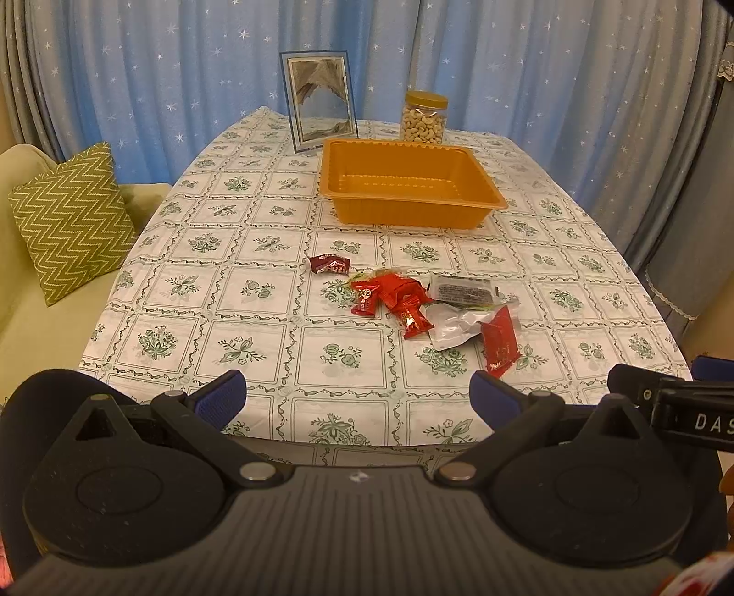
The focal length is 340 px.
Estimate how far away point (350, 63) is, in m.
0.845
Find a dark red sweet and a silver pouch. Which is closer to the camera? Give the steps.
Dark red sweet: pixel (328, 263), depth: about 41.4 cm
Silver pouch: pixel (458, 326), depth: about 34.7 cm
Comparison: 34.7 < 41.4
Closer: silver pouch
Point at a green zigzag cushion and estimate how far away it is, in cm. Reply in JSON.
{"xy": [69, 215], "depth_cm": 70.7}
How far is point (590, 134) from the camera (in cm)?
86.5
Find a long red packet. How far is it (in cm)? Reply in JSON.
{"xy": [500, 341], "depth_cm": 31.9}
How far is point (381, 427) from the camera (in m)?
0.285
